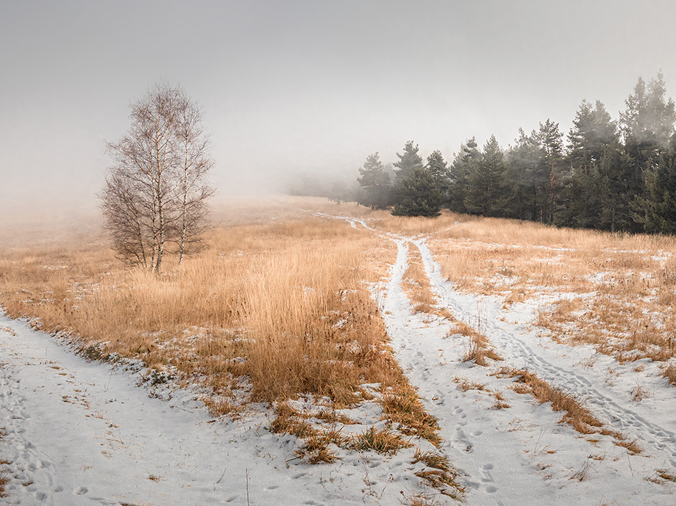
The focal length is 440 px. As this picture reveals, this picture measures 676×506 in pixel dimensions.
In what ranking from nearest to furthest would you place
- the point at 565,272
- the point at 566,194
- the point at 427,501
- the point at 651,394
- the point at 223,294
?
1. the point at 427,501
2. the point at 651,394
3. the point at 223,294
4. the point at 565,272
5. the point at 566,194

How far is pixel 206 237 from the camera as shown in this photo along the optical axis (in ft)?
119

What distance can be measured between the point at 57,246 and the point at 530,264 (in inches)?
1577

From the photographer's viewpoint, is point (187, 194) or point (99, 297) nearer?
point (99, 297)

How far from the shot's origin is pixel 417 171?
4871 centimetres

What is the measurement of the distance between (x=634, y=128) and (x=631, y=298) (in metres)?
35.8

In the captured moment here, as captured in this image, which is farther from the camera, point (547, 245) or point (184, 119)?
point (547, 245)

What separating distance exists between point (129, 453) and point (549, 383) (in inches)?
234

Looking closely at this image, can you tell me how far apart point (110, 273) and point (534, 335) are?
18027mm

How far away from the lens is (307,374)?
21.6 ft

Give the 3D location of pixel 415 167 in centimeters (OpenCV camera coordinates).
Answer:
(996, -1111, 5679)

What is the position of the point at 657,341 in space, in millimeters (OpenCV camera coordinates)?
(5763, 1600, 8067)

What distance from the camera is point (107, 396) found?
22.4 feet

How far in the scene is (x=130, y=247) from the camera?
1823 cm

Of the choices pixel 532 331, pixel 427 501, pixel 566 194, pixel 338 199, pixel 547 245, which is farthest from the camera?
pixel 338 199

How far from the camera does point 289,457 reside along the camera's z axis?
479 centimetres

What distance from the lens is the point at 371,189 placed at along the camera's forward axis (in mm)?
69773

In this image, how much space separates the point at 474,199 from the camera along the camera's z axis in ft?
164

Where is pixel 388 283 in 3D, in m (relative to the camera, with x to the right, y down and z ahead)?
(1.84, 1.14, 16.56)

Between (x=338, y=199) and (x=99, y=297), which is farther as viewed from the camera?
(x=338, y=199)

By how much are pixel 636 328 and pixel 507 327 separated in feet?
8.12

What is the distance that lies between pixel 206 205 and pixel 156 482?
15600mm

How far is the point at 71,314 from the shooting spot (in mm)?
11580
